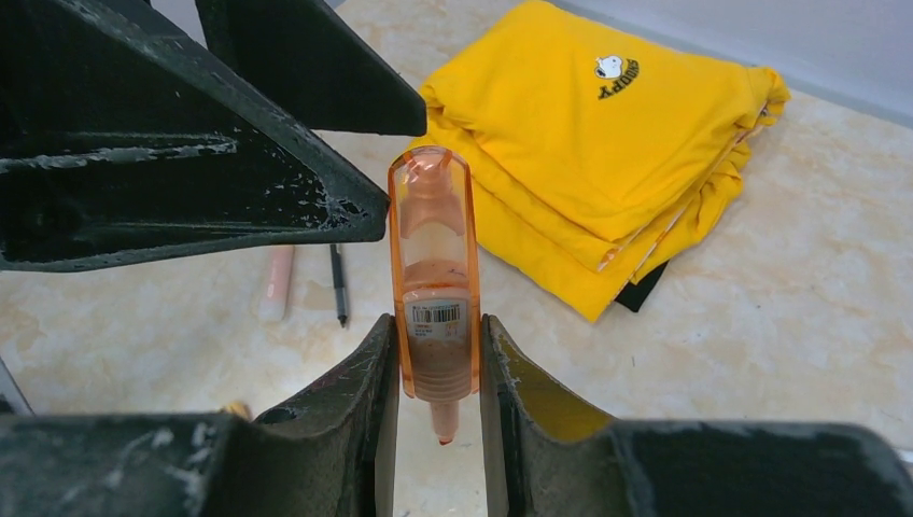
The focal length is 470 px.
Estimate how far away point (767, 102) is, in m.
0.43
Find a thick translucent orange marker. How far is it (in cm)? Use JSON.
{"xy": [432, 221], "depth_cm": 11.5}
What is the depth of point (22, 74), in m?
0.09
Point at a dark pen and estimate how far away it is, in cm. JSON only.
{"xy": [337, 280], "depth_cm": 42.9}
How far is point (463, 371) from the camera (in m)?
0.14
